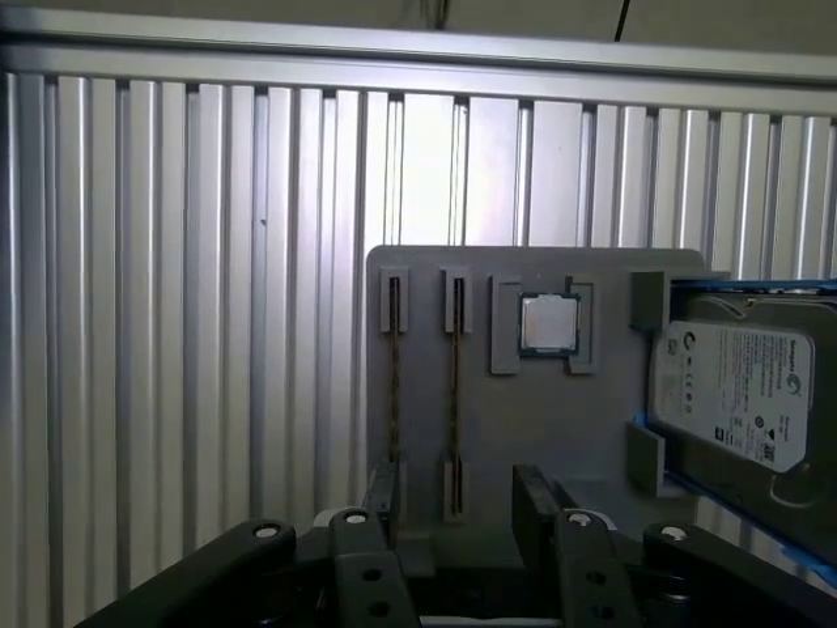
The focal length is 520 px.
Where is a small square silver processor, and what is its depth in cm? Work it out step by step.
Location: (547, 314)
Endpoints: (549, 295), (549, 352)
Size in the image = 352 − 295 = 57 px
Actual size ≈ 3.3 cm
Distance from the camera = focal length × actual size ÷ size in the image = 520 × 3.3 ÷ 57 = 30.1 cm
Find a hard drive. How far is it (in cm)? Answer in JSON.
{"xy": [742, 380], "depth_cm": 23.3}
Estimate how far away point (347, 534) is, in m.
0.102
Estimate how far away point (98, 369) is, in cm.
30.6
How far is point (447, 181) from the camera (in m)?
0.310
